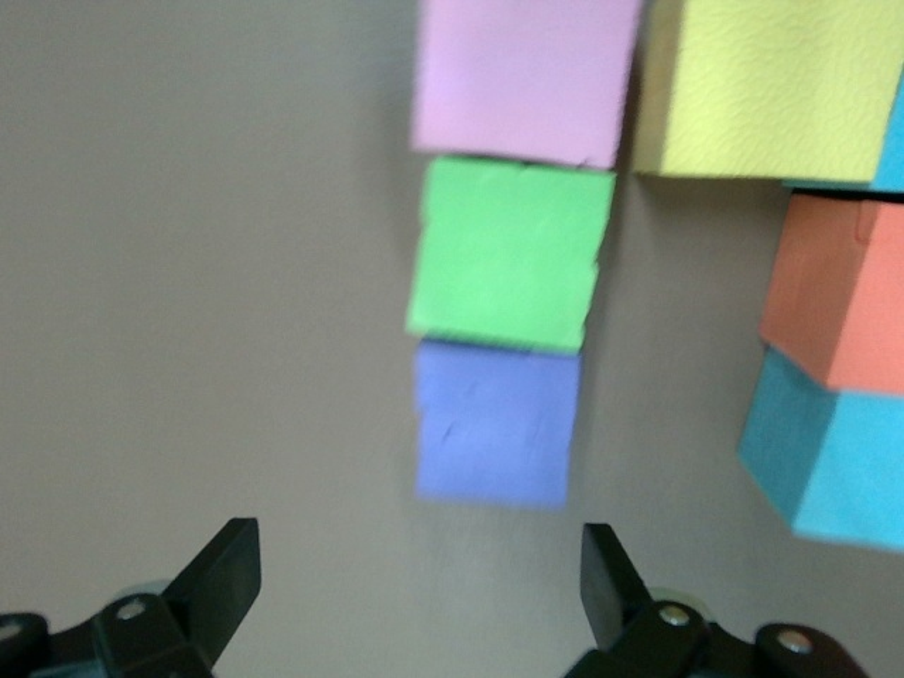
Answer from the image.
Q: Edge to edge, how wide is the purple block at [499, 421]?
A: Around 5.5 cm.
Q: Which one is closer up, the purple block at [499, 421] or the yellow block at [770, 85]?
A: The yellow block.
